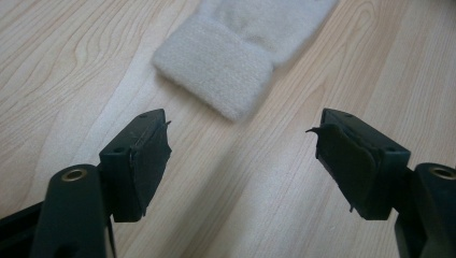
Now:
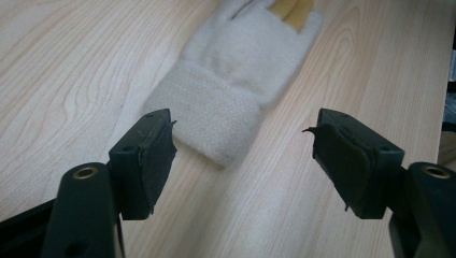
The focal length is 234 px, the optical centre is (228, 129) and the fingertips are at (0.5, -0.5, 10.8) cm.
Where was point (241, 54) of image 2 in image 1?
[256, 9]
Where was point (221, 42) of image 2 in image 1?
out of view
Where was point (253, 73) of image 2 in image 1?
[267, 30]
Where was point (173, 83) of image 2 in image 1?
[185, 34]
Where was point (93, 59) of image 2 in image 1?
[106, 11]
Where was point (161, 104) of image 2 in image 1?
[172, 53]
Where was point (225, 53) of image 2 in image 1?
[240, 6]
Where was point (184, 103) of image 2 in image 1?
[195, 53]
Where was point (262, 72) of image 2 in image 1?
[277, 31]
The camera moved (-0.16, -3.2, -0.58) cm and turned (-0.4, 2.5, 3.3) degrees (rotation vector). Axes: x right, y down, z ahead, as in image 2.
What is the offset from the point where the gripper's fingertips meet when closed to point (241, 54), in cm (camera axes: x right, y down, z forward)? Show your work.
Same point in image 1: (256, 9)
Lens distortion: small
Corrected for the turn = (256, 9) rotated by (0.4, -2.5, -3.3) degrees = (239, 6)
Shift in y = 6 - 54 = -48 px
Pixels from centre = 6 - 129 = -123 px
Depth = (focal length * move down - pixels from centre * move ahead) / shift = (234 * (-3.2) - (-123) * (-0.58)) / (-48) = (-748.8 - 71.34) / (-48) = -820.14 / (-48) = 17.1 cm
Right of the camera = (x - centre x) * depth / focal length = (241 - 228) * 17.1 / 234 = 1.0 cm
Down from the camera = (y - centre y) * depth / focal length = (54 - 129) * 17.1 / 234 = -5.5 cm
Offset = (right, down, depth) - fingertips = (1.0, -5.5, 17.1) - (0.5, -0.5, 10.8) = (0.5, -5.0, 6.3) cm
Between the fingers? no
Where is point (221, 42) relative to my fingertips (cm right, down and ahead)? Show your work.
Same point in image 1: out of view, so can't triangulate
Depth ~ 17.3 cm
Right of the camera = (x - centre x) * depth / focal length = (221 - 228) * 17.3 / 234 = -0.5 cm
Down from the camera = (y - centre y) * depth / focal length = (42 - 129) * 17.3 / 234 = -6.4 cm
Offset = (right, down, depth) - fingertips = (-0.5, -6.4, 17.3) - (0.5, -0.5, 10.8) = (-1.0, -5.9, 6.5) cm
Between the fingers? no
